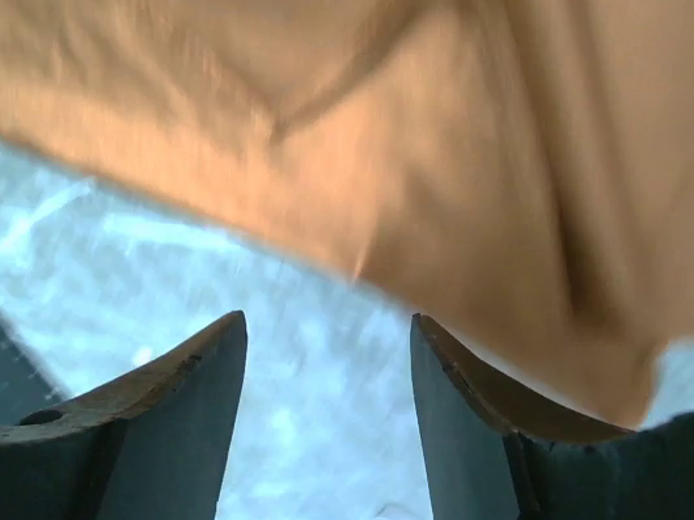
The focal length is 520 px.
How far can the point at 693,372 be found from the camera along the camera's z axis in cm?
21.0

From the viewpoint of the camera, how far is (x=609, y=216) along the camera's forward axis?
0.182m

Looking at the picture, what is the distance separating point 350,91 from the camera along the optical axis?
0.580ft

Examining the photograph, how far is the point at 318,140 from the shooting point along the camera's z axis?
0.620 ft

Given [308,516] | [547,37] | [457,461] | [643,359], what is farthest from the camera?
[308,516]

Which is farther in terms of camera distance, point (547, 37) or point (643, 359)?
point (643, 359)

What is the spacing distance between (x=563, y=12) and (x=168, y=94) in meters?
0.137

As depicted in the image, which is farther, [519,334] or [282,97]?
[519,334]

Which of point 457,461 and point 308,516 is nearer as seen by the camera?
point 457,461

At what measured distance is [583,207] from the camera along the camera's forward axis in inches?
7.19

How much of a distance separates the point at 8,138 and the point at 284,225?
124 millimetres

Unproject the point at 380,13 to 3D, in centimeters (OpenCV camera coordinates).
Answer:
(1.0, -7.8, 16.2)

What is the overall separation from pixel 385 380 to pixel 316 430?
57 millimetres

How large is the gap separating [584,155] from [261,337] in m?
0.160

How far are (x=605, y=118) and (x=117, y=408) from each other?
6.38 inches

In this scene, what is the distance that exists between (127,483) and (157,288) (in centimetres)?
18.5

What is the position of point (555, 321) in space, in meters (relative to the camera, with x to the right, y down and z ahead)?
(0.084, 0.025, 0.208)

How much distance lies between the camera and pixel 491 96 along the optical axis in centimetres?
16.9

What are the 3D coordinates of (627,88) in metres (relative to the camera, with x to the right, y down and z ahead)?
(0.087, -0.053, 0.160)

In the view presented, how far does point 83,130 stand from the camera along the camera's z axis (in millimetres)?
206

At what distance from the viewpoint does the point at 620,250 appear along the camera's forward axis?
18.8cm

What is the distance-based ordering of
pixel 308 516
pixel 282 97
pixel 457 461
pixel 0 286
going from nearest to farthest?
pixel 457 461 < pixel 282 97 < pixel 0 286 < pixel 308 516

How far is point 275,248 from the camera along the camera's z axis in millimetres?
218
